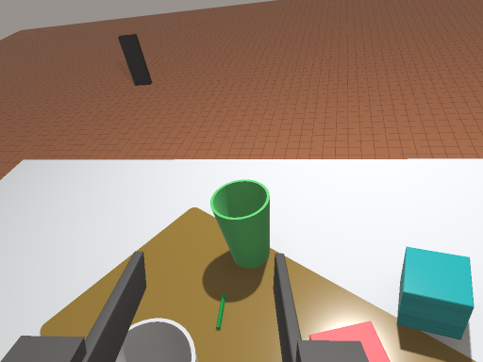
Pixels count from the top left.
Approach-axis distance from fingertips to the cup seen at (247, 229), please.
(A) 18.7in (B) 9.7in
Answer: (B) 9.7in
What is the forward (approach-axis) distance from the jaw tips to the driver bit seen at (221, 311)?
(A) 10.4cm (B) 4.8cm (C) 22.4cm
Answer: (C) 22.4cm
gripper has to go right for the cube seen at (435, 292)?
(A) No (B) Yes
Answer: (B) Yes
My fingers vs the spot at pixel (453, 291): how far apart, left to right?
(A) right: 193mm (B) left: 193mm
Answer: (A) right: 193mm
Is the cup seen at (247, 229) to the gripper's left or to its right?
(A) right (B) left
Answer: (A) right
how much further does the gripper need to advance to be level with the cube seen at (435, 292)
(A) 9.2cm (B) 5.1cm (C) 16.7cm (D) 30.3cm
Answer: (C) 16.7cm
